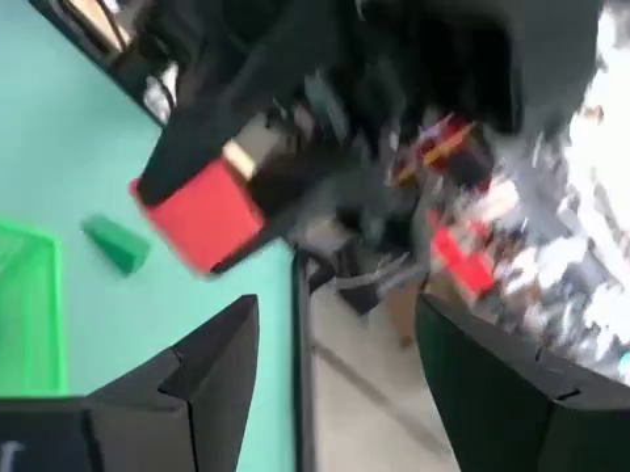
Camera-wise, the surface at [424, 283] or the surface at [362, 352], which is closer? the surface at [362, 352]
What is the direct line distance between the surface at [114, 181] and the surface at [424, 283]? ~132.8 in
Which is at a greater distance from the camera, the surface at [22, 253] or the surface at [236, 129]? the surface at [22, 253]
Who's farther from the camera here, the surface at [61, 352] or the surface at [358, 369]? the surface at [358, 369]
